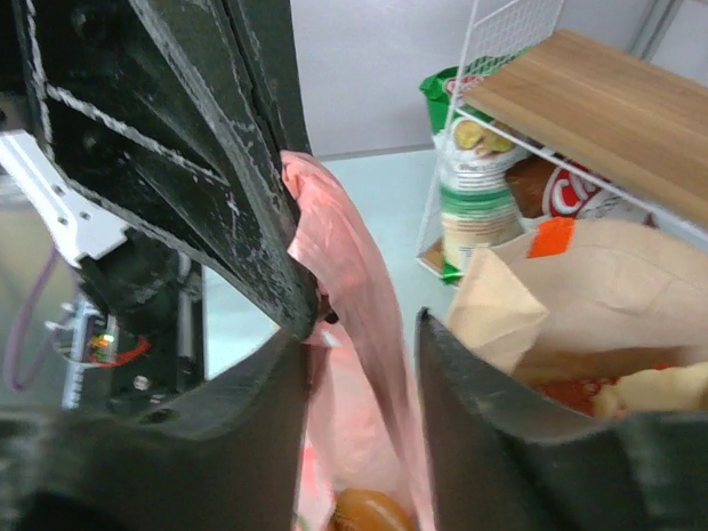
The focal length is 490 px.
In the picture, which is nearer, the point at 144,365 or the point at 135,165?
the point at 135,165

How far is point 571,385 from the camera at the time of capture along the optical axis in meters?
0.485

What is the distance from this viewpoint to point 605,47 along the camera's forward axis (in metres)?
0.516

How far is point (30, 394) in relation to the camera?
0.537m

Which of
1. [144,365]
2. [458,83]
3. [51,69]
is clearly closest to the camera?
[51,69]

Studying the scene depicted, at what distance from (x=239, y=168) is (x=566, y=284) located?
1.297 feet

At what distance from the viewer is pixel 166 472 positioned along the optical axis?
1.91 inches

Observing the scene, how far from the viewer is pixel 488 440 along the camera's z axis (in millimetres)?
62

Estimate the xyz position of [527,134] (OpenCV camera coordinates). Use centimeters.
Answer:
(15.5, -11.7, 43.4)

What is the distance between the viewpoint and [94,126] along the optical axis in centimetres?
12.2

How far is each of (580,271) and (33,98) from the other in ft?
1.343

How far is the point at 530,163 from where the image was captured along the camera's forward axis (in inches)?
19.28

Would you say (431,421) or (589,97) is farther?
(589,97)

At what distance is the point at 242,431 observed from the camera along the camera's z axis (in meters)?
0.068

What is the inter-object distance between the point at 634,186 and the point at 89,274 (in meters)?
0.477

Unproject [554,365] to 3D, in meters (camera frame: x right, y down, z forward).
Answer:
(0.204, 0.102, 0.493)

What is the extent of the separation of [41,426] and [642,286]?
0.460m

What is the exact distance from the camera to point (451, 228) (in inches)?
23.06

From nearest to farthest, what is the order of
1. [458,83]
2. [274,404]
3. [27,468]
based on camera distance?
[27,468], [274,404], [458,83]

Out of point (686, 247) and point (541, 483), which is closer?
point (541, 483)

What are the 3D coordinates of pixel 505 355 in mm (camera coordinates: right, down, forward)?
(100, 60, 323)

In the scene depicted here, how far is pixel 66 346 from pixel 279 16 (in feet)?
1.911

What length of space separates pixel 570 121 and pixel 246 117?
41.8 centimetres
